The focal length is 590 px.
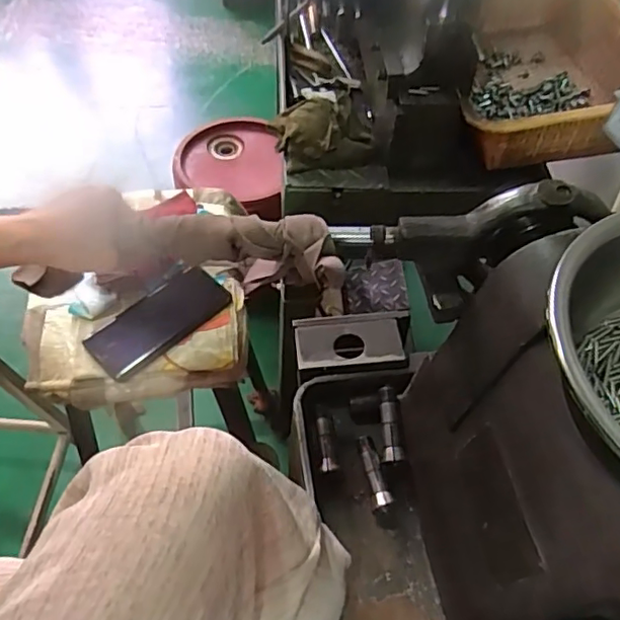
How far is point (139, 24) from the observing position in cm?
237.1

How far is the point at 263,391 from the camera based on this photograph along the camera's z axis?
135.4cm

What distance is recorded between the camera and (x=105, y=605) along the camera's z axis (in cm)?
28.5

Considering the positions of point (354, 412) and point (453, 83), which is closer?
point (354, 412)

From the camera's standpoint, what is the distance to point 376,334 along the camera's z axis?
62.8 centimetres

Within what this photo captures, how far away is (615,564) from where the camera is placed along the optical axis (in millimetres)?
308

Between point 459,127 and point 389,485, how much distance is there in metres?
0.45

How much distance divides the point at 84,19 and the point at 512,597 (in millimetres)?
2671

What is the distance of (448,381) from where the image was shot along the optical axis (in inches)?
18.96

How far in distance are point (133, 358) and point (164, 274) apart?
0.367 ft

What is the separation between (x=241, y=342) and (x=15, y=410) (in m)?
0.86

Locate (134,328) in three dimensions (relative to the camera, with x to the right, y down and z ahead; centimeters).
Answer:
(-20.1, 2.1, 66.2)

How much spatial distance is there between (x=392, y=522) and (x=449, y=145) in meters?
0.48

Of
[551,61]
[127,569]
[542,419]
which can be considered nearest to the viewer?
[127,569]

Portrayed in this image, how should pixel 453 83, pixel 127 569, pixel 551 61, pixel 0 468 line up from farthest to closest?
1. pixel 0 468
2. pixel 551 61
3. pixel 453 83
4. pixel 127 569

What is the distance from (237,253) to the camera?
45.5 cm

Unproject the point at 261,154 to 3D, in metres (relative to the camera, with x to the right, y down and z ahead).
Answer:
(-0.116, -0.372, 1.393)

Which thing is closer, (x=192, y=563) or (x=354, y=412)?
(x=192, y=563)

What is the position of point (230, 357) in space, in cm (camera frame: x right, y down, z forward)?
(-9.0, 5.3, 65.5)

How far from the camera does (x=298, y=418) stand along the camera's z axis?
1.892 ft

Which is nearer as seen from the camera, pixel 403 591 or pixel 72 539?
pixel 72 539

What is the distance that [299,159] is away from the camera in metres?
0.78

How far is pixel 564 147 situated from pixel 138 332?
588 millimetres
